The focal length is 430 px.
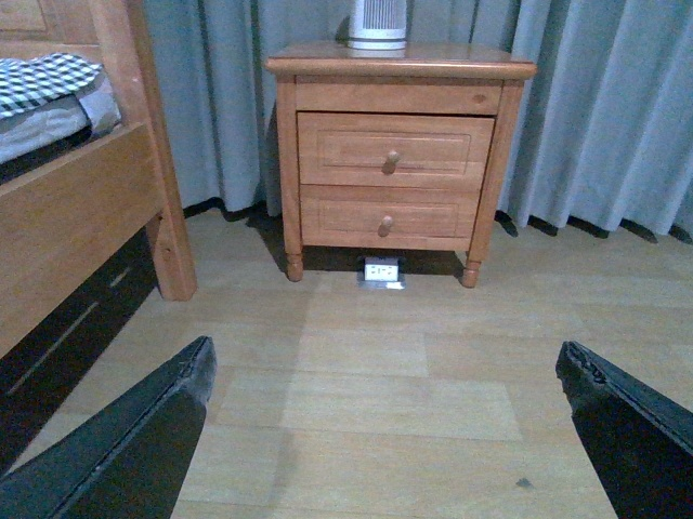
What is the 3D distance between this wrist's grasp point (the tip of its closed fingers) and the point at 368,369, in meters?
0.72

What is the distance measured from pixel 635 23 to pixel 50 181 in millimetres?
1192

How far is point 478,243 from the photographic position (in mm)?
946

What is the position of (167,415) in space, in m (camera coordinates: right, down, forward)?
(-0.033, 0.027, 0.078)

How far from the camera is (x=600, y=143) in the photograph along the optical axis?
113.4 centimetres

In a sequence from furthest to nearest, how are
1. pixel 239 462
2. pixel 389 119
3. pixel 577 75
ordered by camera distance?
pixel 577 75
pixel 389 119
pixel 239 462

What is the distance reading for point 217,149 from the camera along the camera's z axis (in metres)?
1.17

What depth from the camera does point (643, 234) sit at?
4.226ft

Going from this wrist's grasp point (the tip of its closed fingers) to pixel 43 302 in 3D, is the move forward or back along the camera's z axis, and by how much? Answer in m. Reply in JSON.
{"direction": "forward", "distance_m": 0.448}

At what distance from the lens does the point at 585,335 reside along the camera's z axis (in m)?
0.89

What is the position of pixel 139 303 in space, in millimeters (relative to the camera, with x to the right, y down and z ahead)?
(-467, 85, 971)

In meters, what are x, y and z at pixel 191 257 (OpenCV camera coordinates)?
(-0.345, -0.017, 0.961)

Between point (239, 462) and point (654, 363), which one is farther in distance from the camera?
point (654, 363)

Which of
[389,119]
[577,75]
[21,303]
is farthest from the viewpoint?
[577,75]

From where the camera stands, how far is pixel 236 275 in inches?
42.19

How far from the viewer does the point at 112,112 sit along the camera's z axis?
686 mm

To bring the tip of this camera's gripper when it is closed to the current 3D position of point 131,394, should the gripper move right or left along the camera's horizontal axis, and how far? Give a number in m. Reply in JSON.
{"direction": "left", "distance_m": 0.048}

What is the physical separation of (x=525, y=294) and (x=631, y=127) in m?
0.52

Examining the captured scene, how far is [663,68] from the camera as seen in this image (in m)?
0.98

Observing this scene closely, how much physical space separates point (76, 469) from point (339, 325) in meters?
0.85

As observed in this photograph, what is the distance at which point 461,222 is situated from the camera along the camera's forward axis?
3.035ft

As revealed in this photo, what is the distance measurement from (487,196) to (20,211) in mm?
774

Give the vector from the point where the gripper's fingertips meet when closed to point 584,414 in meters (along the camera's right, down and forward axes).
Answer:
(0.041, 0.010, -0.011)

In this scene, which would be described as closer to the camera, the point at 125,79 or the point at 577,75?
the point at 125,79

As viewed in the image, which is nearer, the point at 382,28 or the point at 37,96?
the point at 37,96

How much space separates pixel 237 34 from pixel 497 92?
61.4cm

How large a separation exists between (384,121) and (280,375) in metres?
0.52
